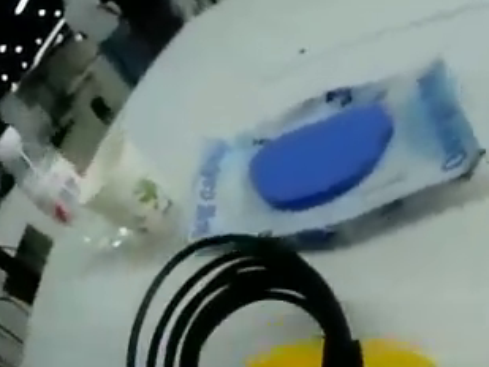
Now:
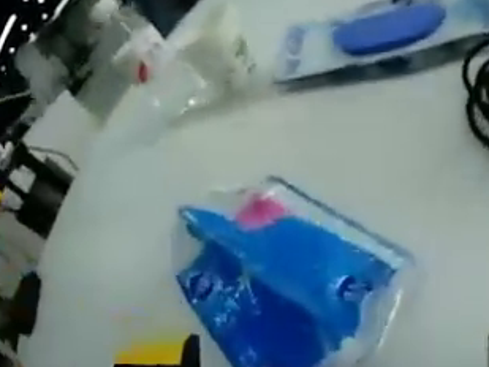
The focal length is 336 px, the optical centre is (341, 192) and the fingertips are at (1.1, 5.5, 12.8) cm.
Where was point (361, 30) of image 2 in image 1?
[283, 162]
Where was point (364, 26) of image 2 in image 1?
[288, 151]
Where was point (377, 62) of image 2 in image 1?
[296, 232]
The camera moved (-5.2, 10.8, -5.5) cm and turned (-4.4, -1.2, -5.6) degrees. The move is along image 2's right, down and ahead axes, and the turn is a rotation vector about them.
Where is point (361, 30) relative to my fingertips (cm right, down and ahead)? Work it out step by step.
Same point in image 1: (283, 162)
Lens distortion: too large to triangulate
Depth by eye ≈ 28.7 cm
Right of the camera ≈ 1.8 cm
Down from the camera ≈ -15.1 cm
Offset = (right, down, depth) - fingertips = (1.8, -15.1, 28.7) - (1.1, 5.5, 12.8) = (0.7, -20.6, 15.9) cm
Between the fingers? no
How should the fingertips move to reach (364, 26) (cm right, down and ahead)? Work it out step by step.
Same point in image 1: (288, 151)
Lens distortion: too large to triangulate
Depth by eye ≈ 29.1 cm
Right of the camera ≈ 2.2 cm
Down from the camera ≈ -15.9 cm
Offset = (right, down, depth) - fingertips = (2.2, -15.9, 29.1) - (1.1, 5.5, 12.8) = (1.1, -21.4, 16.3) cm
Between the fingers? no
